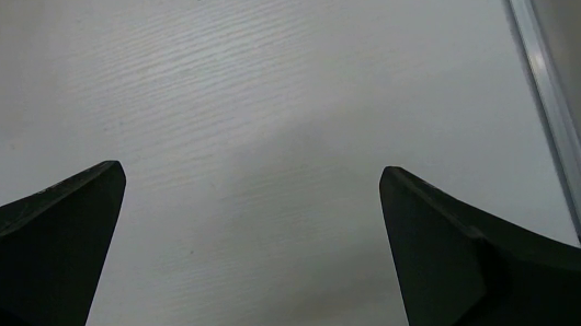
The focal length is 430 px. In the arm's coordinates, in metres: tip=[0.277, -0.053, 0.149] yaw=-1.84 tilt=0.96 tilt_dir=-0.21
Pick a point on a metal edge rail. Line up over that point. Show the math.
Metal edge rail: at (536, 78)
Going straight down, the gripper lands at: (274, 168)
Offset right in the picture ≈ 0.172 m
Offset up in the picture ≈ 0.061 m
Picture right, in the arm's axes = (cos(yaw), sin(yaw)) = (cos(-1.84), sin(-1.84)) = (-0.266, -0.964)
Picture up, in the arm's axes = (-sin(yaw), cos(yaw)) = (0.964, -0.266)
Move = offset right × picture right + offset up × picture up = 0.172 × (-0.266, -0.964) + 0.061 × (0.964, -0.266) = (0.013, -0.182) m
New position = tip + move = (0.277, -0.053) + (0.013, -0.182) = (0.290, -0.235) m
Distance to move = √(0.013² + (-0.182)²) = 0.182 m
Lined up already (within 0.02 m)? 0.182 ≥ 0.02, so no
